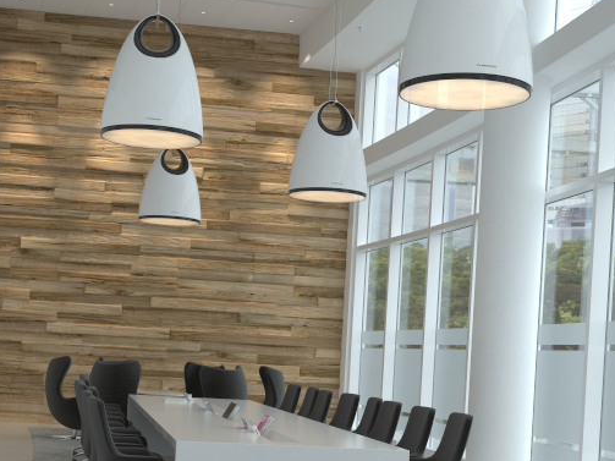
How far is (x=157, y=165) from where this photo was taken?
1500 centimetres

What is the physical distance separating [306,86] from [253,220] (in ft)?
7.99

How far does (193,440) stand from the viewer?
6.66 m

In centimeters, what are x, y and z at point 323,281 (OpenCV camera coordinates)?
(27, 87, 1835)

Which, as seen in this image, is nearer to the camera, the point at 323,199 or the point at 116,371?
the point at 323,199

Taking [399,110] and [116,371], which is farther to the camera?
[399,110]

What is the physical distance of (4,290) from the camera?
57.1 ft

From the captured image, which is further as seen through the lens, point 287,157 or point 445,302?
point 287,157

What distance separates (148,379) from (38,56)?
5.56m

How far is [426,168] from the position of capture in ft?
52.6

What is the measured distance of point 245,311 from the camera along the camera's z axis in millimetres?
18029

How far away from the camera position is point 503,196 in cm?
1123

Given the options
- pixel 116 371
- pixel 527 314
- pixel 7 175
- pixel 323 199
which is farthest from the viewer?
pixel 7 175

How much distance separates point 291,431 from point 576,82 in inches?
206

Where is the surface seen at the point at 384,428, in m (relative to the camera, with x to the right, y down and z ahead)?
(0.65, 1.66, 9.01)

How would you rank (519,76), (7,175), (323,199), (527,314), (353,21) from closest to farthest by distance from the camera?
(519,76), (527,314), (323,199), (353,21), (7,175)

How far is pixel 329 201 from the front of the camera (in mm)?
12446

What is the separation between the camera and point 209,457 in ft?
21.7

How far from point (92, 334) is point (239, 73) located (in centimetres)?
498

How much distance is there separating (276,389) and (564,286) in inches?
193

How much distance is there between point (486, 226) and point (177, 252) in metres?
7.78

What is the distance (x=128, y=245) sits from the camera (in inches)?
702

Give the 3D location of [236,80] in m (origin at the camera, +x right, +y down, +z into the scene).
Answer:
(-1.19, -2.48, 18.47)
